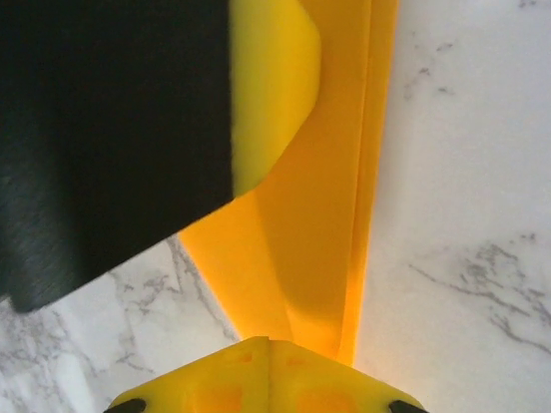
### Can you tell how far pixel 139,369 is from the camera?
5 inches

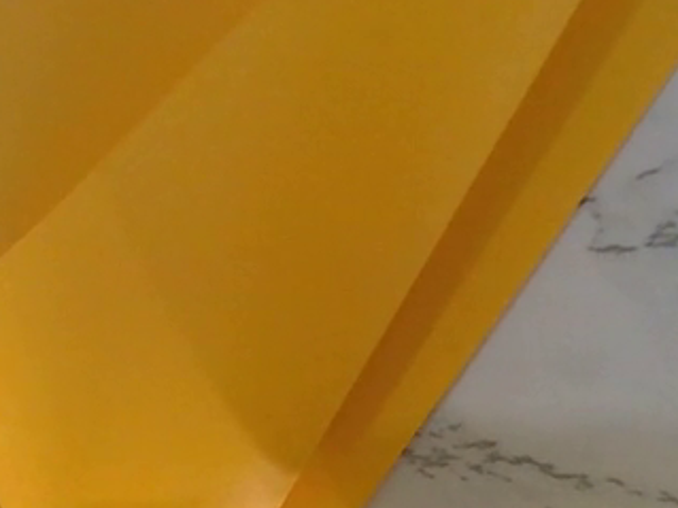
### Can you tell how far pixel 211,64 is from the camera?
3 inches

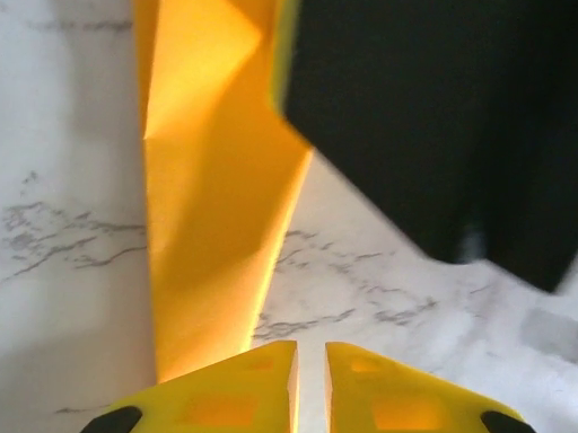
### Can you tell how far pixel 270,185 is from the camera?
4 inches

